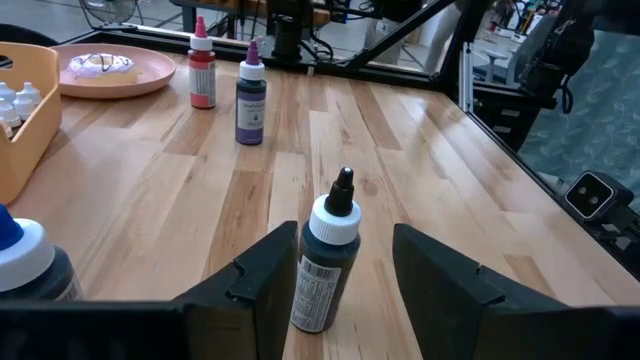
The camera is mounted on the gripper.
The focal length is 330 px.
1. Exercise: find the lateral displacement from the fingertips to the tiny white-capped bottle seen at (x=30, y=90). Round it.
Approximately 31 centimeters left.
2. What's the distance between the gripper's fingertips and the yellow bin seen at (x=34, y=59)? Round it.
I'd put it at 42 centimeters.
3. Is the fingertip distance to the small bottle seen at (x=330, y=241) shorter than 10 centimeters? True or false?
True
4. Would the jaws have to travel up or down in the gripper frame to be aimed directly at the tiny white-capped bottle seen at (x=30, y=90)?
Go up.
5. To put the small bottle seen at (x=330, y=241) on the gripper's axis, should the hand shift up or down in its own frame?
Go down.
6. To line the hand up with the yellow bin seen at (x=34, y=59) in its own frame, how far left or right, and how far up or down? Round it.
You'd move 32 centimeters left and 6 centimeters up.
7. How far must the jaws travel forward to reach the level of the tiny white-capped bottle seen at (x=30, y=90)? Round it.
About 24 centimeters.
